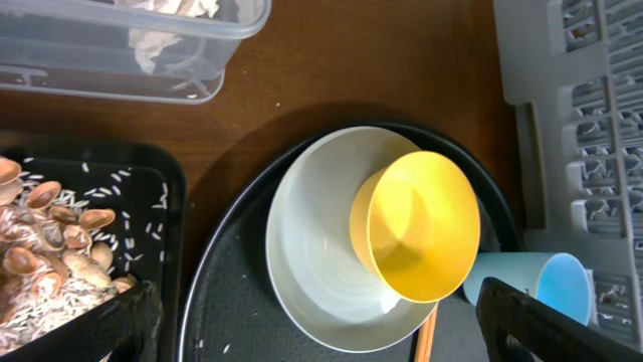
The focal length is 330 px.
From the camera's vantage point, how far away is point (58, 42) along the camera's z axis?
0.567ft

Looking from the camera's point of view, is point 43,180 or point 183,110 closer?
point 43,180

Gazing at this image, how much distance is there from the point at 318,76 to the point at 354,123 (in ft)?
0.180

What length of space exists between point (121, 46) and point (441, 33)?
316 mm

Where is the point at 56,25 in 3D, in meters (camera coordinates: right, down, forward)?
(-0.126, -0.074, 0.153)

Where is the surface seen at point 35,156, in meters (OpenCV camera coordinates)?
(-0.175, -0.015, 0.197)

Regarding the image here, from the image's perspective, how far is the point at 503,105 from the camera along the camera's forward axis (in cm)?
39.7

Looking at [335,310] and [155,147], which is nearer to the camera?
[155,147]

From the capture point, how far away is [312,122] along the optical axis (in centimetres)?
28.4

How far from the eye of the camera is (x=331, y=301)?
0.273 metres

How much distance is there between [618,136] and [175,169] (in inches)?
15.34

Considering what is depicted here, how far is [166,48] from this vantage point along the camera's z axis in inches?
7.60

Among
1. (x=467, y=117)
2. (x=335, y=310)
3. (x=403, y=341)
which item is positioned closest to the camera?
(x=335, y=310)

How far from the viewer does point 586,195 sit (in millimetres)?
331

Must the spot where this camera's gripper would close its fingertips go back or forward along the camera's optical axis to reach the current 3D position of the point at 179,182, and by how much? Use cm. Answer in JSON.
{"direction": "forward", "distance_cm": 11.3}

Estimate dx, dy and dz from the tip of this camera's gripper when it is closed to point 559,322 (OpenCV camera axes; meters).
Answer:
(0.050, -0.005, -0.028)

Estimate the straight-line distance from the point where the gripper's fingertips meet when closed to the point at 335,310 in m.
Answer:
0.194

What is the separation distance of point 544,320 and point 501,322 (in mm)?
16

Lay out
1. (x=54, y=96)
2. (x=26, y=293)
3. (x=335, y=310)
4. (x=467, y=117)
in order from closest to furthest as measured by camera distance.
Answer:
(x=26, y=293) → (x=54, y=96) → (x=335, y=310) → (x=467, y=117)

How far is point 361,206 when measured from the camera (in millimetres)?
263

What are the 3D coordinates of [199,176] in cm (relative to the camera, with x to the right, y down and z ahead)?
(-9.1, -0.4, 24.1)

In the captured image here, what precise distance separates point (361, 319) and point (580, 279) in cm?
20.2

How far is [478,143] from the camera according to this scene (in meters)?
0.372

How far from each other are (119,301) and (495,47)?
460 millimetres

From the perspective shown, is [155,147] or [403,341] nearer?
[155,147]

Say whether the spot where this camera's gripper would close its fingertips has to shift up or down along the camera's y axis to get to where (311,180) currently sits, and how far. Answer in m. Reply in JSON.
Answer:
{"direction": "up", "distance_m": 0.035}

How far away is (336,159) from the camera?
27.6cm
